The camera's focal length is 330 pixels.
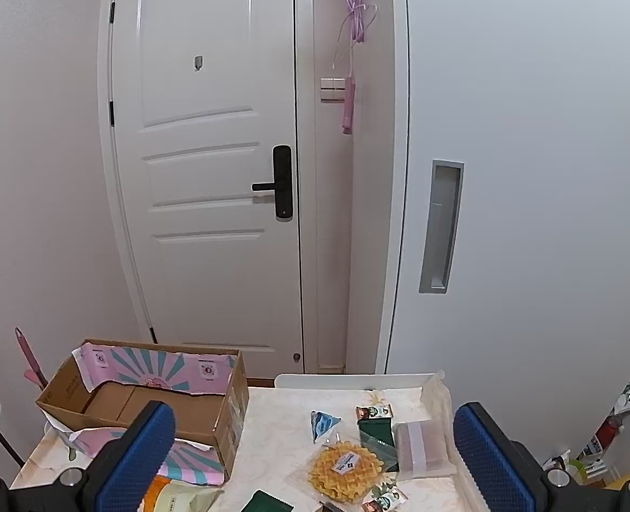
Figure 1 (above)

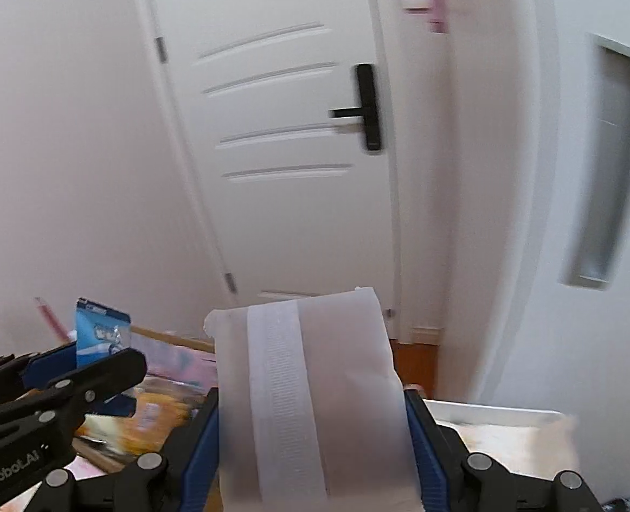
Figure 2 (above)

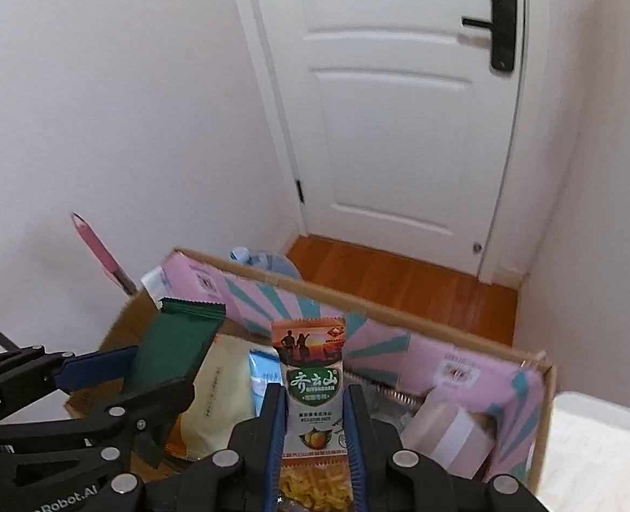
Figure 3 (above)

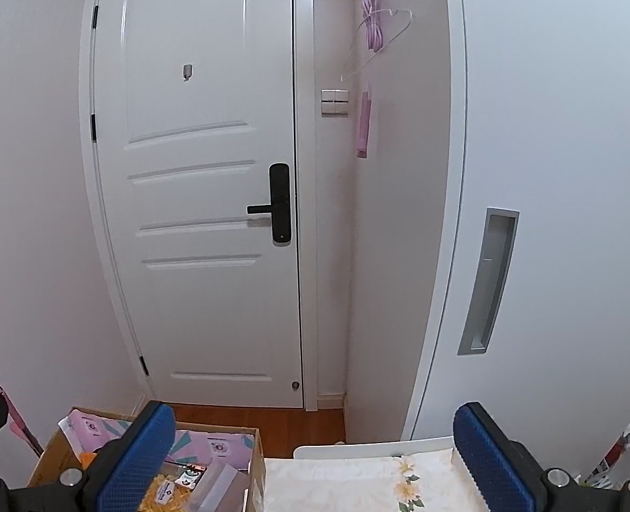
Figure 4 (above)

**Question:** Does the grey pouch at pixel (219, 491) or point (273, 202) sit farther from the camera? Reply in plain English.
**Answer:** Point (273, 202) is further.

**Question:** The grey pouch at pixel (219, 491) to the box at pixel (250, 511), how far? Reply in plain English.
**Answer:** Around 76 mm, point to point.

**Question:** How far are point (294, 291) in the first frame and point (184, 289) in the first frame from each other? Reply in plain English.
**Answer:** Straight line: 494 mm.

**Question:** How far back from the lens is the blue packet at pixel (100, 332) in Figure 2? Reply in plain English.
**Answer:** Roughly 147 mm from the viewpoint.

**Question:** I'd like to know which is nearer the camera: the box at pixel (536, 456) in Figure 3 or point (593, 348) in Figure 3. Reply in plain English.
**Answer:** The box at pixel (536, 456) in Figure 3 is in front.

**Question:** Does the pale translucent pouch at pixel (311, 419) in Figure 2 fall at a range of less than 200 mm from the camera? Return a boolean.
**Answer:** True

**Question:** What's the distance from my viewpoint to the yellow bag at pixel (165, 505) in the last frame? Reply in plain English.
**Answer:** Somewhere near 303 mm.

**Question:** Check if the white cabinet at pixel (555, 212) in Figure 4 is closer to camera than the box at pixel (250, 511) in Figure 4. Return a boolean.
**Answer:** False

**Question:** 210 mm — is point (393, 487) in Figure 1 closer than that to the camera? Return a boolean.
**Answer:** False

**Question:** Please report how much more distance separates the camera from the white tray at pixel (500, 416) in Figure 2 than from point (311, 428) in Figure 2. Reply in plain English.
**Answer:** 188 mm, approximately.

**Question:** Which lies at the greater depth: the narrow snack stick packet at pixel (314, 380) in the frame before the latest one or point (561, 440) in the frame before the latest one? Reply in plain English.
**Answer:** Point (561, 440) in the frame before the latest one is farther.

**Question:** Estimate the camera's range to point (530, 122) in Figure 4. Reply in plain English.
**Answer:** 298 mm from the camera.

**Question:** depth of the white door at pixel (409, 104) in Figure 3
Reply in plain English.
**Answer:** About 891 mm.

